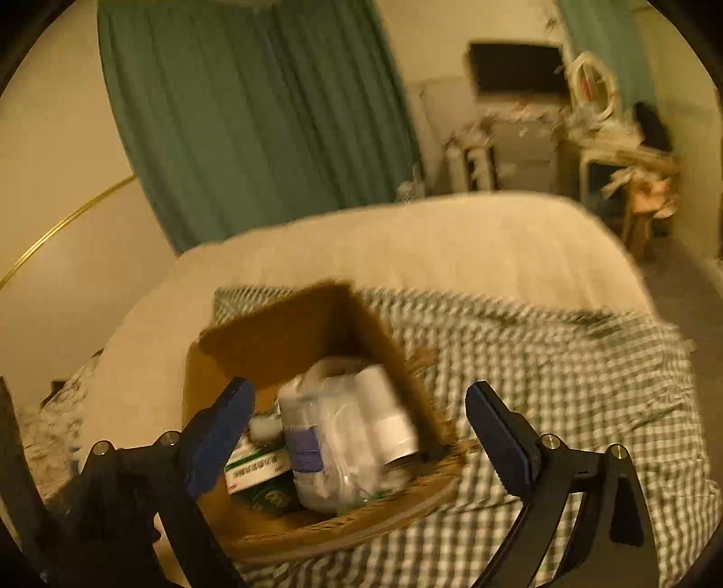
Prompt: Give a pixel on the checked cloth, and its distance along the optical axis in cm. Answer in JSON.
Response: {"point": [564, 362], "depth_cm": 30.2}

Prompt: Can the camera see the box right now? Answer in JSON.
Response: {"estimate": true}

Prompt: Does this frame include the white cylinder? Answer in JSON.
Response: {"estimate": true}

